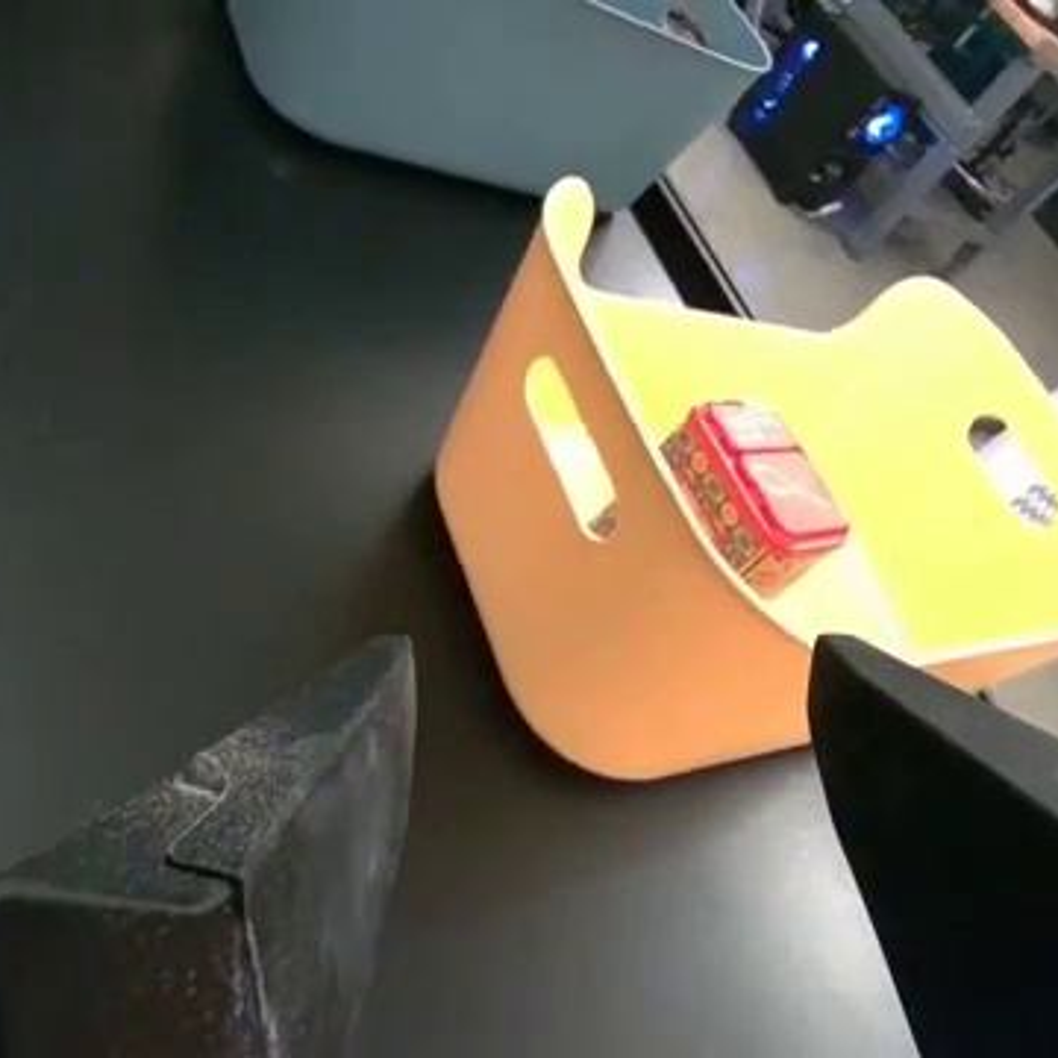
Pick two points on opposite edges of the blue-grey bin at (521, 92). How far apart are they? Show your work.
Real span: about 23.6 cm
Opposite edges: (274, 105), (730, 105)
Apparent span = 730 - 274 = 456 px
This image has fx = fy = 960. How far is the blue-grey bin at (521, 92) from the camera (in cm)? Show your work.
Depth = focal length * real span / apparent span = 960 * 23.6 / 456 = 49.7 cm
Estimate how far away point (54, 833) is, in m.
0.227
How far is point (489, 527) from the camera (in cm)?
31.6
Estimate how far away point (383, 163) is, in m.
0.484
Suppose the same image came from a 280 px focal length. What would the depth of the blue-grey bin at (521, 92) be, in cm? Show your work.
Depth = focal length * real span / apparent span = 280 * 23.6 / 456 = 14.5 cm
